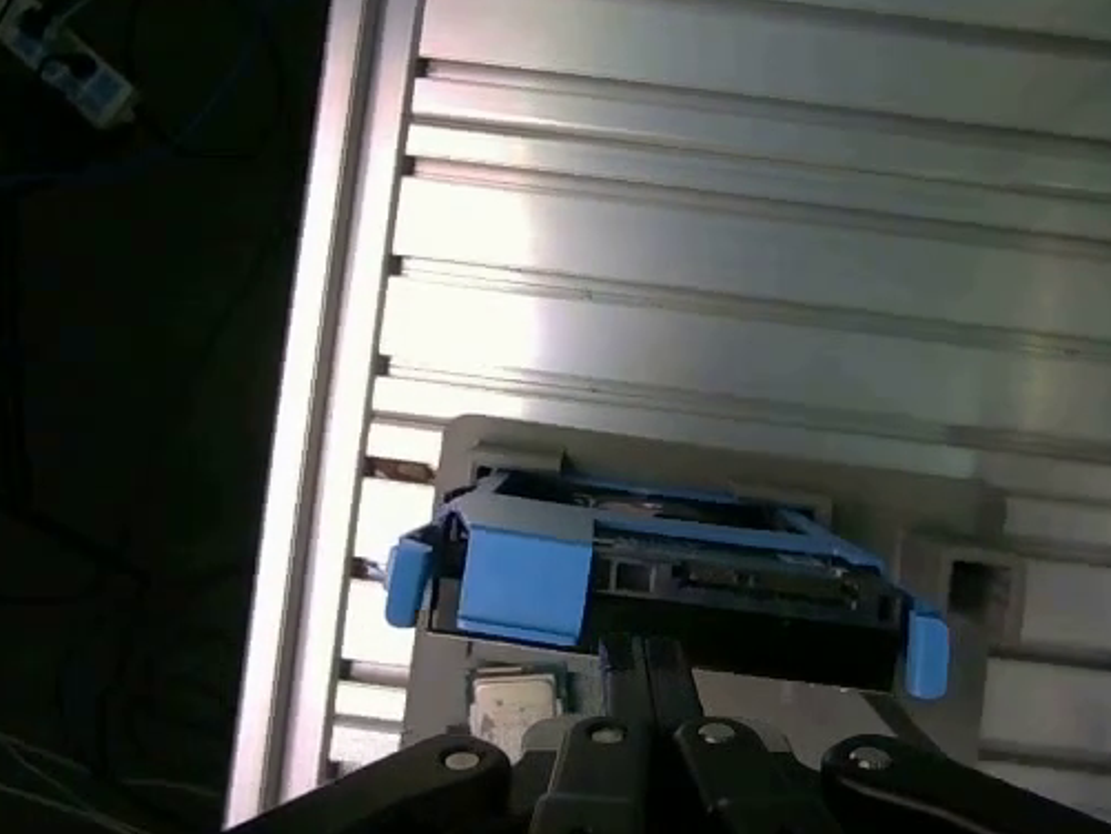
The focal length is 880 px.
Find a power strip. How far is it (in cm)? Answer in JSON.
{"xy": [100, 94], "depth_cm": 115.4}
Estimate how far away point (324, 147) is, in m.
0.347
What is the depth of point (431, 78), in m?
0.352
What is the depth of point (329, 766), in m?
0.345
